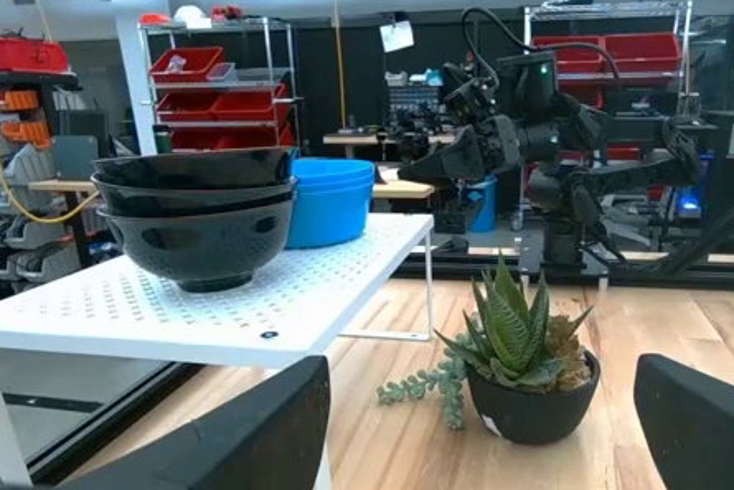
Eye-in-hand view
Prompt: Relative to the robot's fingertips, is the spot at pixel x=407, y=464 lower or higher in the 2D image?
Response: lower

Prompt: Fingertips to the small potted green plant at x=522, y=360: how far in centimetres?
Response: 26.9

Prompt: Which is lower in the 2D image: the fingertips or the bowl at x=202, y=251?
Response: the fingertips

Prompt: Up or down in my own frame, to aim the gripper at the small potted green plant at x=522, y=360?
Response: down

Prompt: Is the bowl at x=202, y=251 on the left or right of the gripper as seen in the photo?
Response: left

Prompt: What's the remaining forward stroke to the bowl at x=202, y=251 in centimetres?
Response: 19.7

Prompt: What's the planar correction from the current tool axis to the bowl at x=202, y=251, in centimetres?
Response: left: 14.7 and down: 2.7

